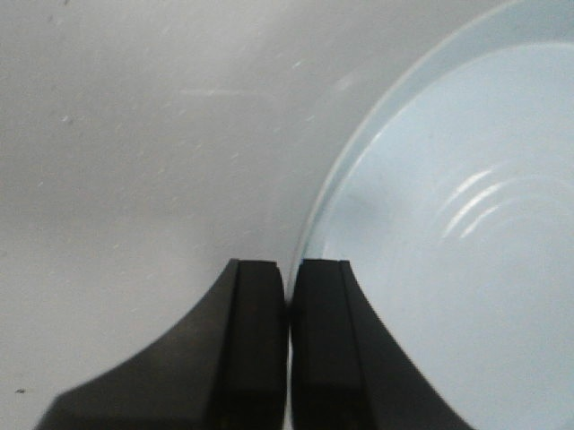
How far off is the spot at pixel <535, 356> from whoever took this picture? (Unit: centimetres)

16.2

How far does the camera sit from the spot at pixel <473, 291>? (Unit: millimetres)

154

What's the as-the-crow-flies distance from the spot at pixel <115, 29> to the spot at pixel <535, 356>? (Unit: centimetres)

18.5

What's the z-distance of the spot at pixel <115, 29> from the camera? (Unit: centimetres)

14.2

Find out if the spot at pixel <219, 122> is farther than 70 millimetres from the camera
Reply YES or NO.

YES.

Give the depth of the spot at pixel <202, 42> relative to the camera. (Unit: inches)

5.7

